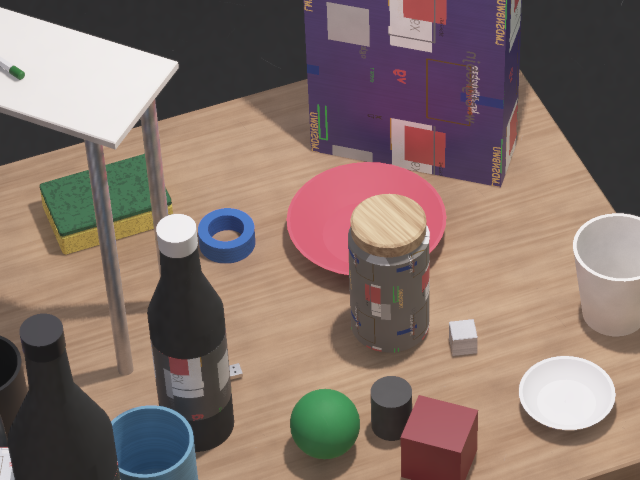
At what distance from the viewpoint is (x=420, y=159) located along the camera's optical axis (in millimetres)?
2111

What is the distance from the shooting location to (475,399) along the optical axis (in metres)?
1.936

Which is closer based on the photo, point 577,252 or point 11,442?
point 11,442

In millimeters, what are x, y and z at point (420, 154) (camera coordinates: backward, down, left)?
(-2107, -77, -90)

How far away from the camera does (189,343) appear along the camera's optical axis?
181.2 centimetres

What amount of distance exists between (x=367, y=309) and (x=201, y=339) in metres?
0.182

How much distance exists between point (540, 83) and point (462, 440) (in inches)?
61.48

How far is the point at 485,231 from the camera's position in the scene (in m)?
2.069

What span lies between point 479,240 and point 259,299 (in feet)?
0.667

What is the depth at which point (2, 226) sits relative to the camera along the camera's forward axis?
2.093 metres

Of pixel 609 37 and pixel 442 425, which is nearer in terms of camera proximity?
pixel 442 425

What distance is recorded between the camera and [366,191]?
2096 mm

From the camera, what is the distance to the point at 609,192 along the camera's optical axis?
10.456 ft

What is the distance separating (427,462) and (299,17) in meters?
1.684

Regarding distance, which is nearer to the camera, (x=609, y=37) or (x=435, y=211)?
(x=435, y=211)

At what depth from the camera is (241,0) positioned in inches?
137.43

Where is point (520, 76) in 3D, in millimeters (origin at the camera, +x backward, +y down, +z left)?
(-2208, -154, -189)
